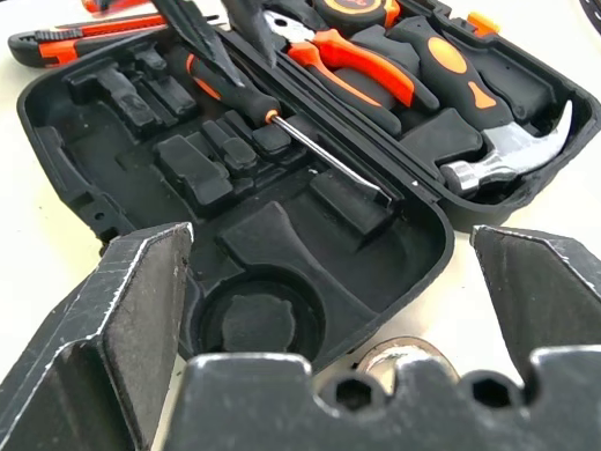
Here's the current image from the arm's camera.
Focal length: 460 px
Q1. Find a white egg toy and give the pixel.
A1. There isn't a white egg toy in this view.

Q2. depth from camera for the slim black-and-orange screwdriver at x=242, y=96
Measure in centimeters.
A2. 27.9cm, roughly.

